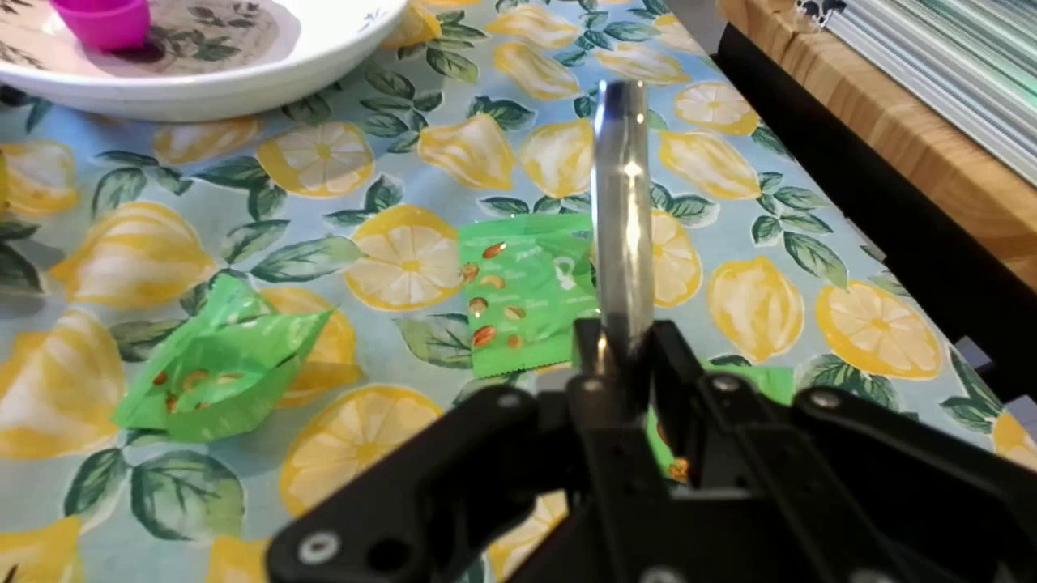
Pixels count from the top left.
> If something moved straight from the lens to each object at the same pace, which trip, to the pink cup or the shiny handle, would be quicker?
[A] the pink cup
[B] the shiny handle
[B]
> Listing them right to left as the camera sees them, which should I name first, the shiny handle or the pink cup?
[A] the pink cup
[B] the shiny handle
[B]
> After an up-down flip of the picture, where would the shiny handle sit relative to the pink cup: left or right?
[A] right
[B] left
[A]
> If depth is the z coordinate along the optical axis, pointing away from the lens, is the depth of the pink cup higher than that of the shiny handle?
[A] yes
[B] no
[A]
